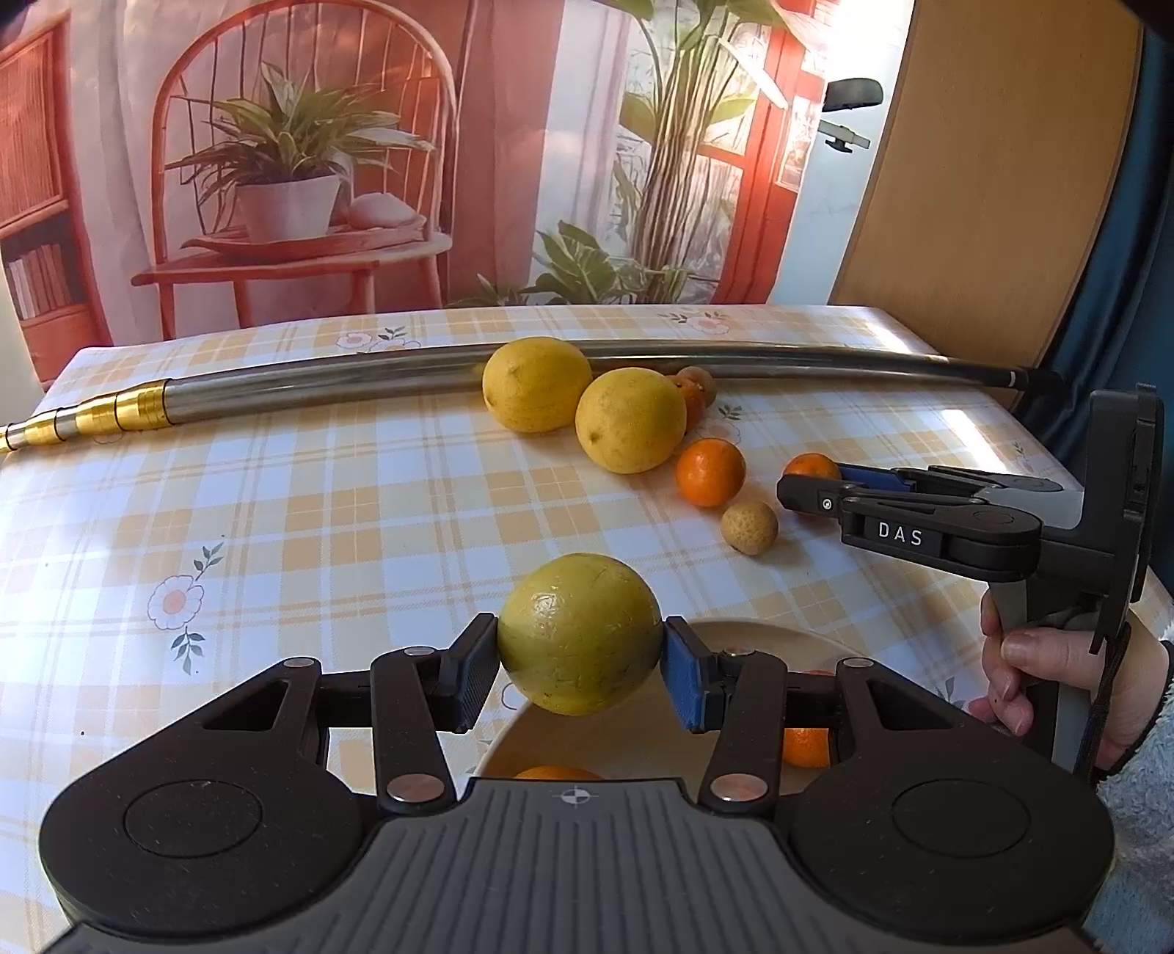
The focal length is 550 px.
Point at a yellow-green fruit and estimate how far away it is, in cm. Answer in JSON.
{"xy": [580, 624], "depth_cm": 12.3}
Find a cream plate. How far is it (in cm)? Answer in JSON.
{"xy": [637, 737], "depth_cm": 17.8}
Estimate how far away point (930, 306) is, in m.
0.585
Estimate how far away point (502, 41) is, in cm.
47.9
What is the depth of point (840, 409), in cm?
38.6
